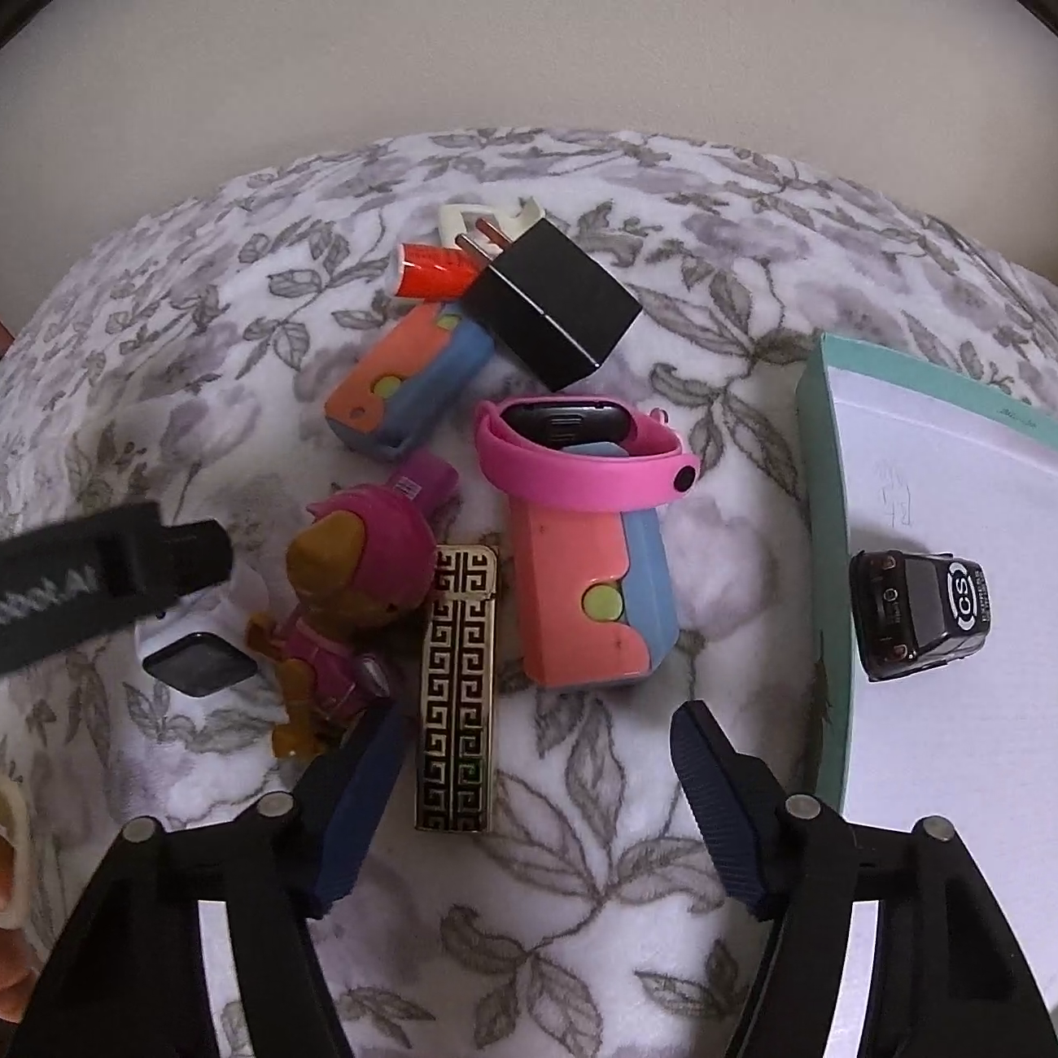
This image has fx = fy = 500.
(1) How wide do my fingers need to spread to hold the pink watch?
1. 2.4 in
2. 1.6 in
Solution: 1
